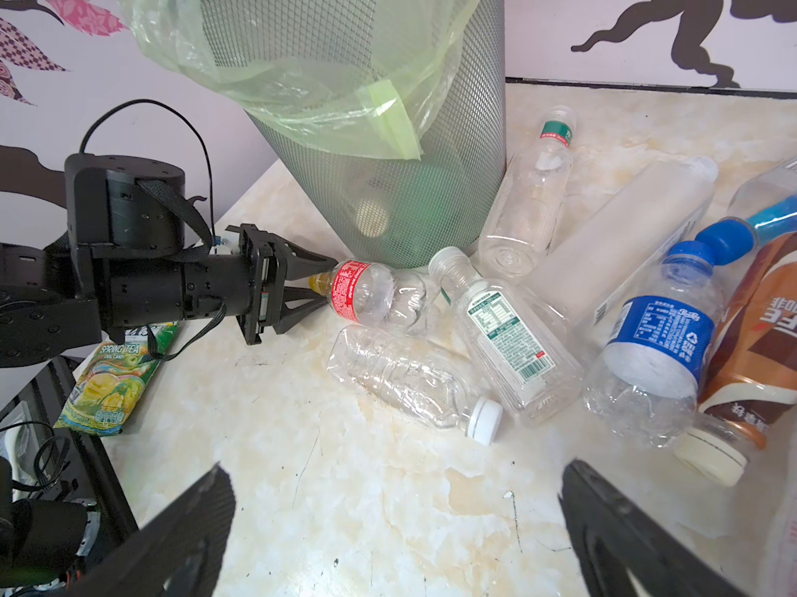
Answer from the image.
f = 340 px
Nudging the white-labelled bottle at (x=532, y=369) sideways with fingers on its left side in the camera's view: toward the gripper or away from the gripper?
away from the gripper
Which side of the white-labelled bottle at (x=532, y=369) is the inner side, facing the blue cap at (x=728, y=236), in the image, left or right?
right
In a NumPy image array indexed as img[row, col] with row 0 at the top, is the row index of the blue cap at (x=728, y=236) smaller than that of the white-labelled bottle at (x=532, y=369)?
yes
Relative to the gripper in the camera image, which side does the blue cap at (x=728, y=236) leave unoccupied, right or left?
left
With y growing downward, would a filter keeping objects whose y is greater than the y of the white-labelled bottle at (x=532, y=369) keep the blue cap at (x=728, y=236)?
no
